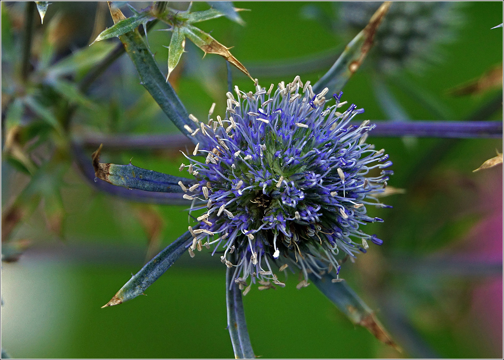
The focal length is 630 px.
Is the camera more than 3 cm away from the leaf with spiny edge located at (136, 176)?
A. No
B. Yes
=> B
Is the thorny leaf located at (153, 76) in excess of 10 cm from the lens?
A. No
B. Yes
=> A
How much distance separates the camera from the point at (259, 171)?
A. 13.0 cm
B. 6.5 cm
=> B
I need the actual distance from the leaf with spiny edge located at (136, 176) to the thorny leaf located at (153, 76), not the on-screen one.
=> 1.0 cm
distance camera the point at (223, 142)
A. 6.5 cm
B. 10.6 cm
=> A
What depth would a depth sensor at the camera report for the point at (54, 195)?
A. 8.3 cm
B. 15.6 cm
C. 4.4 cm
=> A
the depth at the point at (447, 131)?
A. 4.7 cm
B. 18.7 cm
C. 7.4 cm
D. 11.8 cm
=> C
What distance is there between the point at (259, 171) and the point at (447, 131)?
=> 2.4 cm
